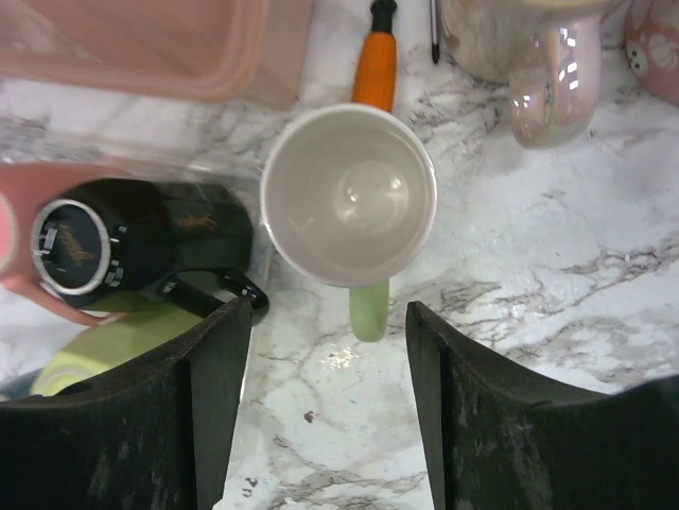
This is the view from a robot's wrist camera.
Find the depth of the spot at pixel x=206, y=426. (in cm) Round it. 11 cm.
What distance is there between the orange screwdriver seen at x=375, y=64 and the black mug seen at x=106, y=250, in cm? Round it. 18 cm.
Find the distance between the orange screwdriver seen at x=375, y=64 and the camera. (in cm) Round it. 25 cm.
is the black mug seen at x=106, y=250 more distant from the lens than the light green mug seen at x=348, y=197 No.
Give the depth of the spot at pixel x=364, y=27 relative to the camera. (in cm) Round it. 27 cm.
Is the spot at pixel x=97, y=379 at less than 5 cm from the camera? No.
